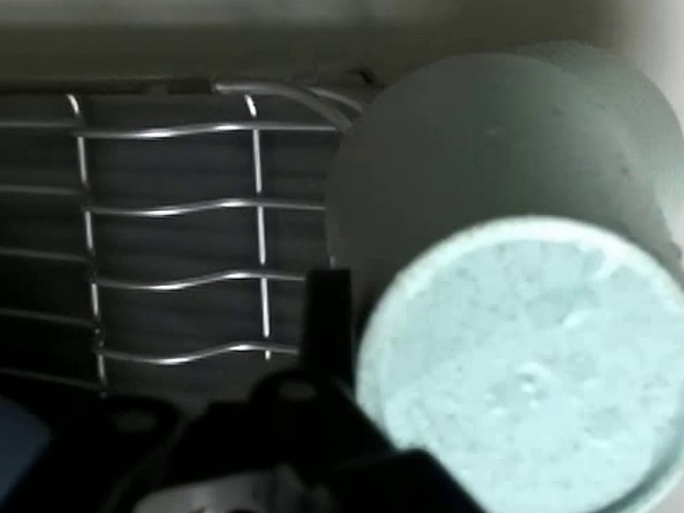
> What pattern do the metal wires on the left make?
They cross each other to make an open grid, with slightly wavy horizontal wires.
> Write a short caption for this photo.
Pale cylindrical object beside a wire rack
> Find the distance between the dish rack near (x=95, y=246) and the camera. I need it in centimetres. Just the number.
46
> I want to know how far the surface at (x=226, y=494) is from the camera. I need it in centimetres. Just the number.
12
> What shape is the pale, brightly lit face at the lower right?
It is round, like a disc.
